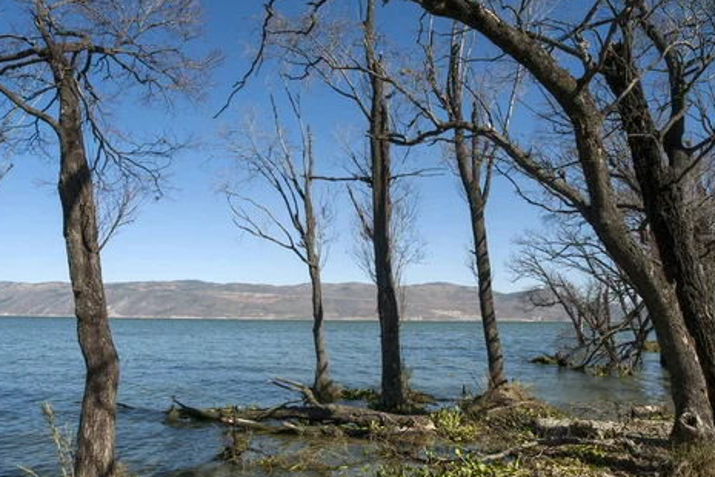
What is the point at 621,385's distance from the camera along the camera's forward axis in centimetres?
1966

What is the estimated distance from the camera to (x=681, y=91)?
7594mm

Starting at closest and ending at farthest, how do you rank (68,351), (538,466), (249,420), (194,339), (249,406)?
(538,466) → (249,420) → (249,406) → (68,351) → (194,339)

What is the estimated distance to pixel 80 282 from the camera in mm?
5932

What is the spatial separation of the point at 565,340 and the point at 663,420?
37.3 meters

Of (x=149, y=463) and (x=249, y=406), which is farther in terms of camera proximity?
(x=249, y=406)

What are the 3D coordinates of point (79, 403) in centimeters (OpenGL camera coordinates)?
(-800, -475, -1654)

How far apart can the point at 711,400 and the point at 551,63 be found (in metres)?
4.52

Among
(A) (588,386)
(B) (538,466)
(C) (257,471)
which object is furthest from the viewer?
(A) (588,386)

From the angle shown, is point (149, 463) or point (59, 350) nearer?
point (149, 463)

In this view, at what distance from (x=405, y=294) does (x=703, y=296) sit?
1570cm

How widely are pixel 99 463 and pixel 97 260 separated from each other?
6.69 ft

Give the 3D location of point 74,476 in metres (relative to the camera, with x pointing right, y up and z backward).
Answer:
(-2.77, -2.32, -5.61)

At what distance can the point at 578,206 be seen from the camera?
6622 millimetres

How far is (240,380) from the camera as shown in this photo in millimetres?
22660

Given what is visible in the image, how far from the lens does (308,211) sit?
17.1 meters

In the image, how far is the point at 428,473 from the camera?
6.08 metres

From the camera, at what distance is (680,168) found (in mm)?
8142

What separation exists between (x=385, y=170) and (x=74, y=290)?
8990 mm

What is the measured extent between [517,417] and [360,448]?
110 inches

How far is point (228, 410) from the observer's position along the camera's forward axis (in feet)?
40.4

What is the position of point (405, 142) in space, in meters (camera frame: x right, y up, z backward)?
(0.54, 1.10, -6.93)

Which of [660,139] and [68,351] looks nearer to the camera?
[660,139]
